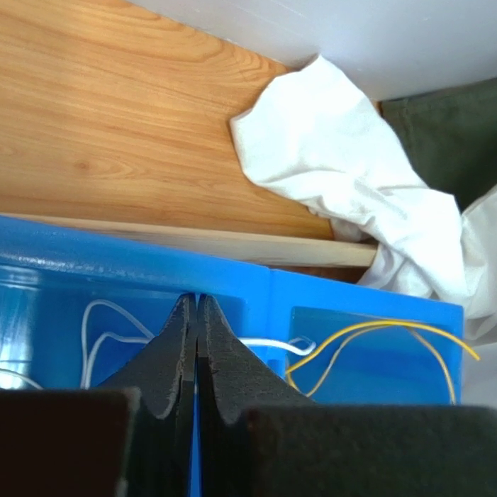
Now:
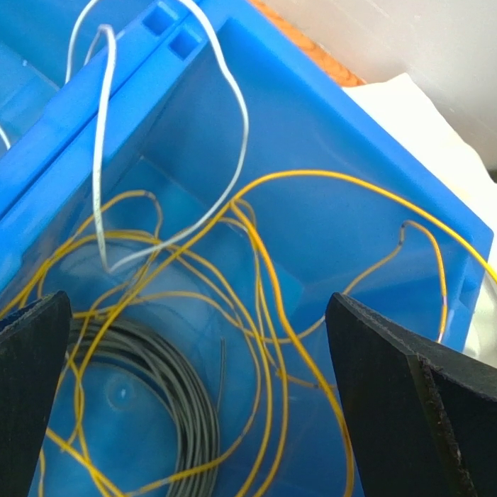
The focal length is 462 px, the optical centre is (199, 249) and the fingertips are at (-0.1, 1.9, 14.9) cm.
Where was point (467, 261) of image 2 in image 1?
[453, 347]
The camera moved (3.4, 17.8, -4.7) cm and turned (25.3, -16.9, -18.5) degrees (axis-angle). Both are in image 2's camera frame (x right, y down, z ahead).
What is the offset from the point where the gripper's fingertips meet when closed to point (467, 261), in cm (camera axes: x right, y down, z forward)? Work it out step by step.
Same point in image 1: (453, 347)
Lens distortion: small
Without the rotation = (453, 347) rotated by (-25.3, 16.9, 18.5) degrees = (687, 848)
Parallax in y = 848 − 261 = 587 px
Pixels from centre = 848 − 249 = 599 px
Depth = (focal length × move down − pixels from centre × move ahead) / parallax = (462 × 17.8 − 599 × (-4.7)) / 587 = (8223.6 − (-2815.3)) / 587 = 11038.9 / 587 = 18.8 cm
Right of the camera ≈ 11.1 cm
Down from the camera ≈ 0.5 cm
From the fingertips = (right, down, depth) − fingertips = (11.1, 0.5, 18.8) − (-0.1, 1.9, 14.9) = (11.2, -1.4, 3.9) cm
Between the fingers? no
